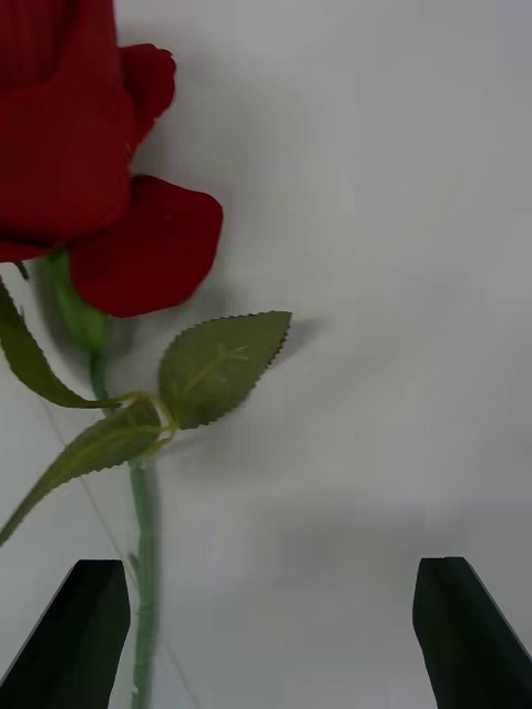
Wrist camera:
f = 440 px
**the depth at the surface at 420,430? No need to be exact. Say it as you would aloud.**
fifteen centimetres

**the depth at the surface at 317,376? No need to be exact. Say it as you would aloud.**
fifteen centimetres

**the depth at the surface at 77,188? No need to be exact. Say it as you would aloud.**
ten centimetres

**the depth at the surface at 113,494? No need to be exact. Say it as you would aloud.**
seventeen centimetres

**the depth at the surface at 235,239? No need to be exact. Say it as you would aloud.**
fourteen centimetres

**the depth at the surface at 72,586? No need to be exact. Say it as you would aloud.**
nine centimetres

